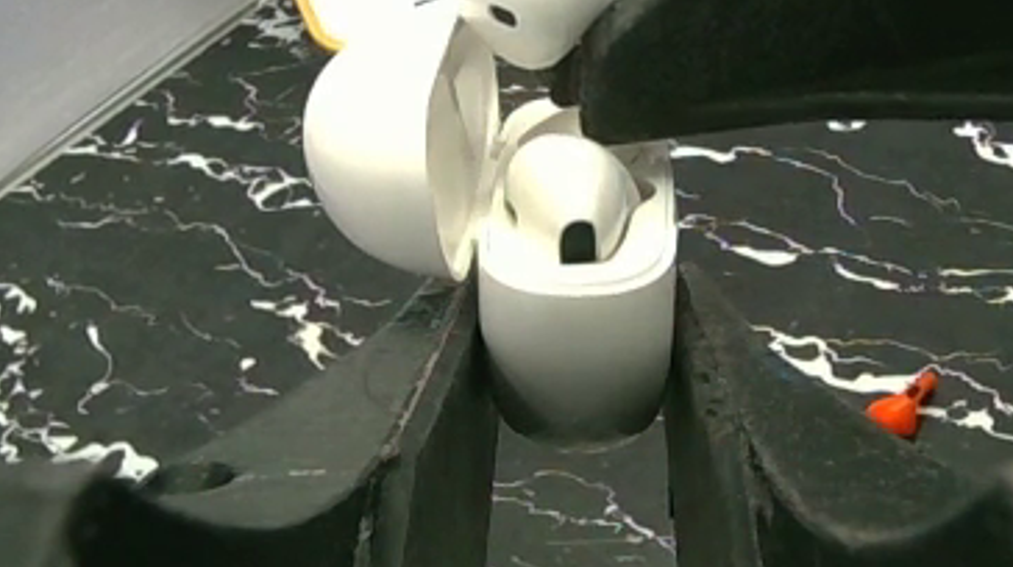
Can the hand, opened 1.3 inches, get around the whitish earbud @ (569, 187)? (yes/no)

Yes

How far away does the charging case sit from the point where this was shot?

4 inches

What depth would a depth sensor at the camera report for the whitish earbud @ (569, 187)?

4 inches

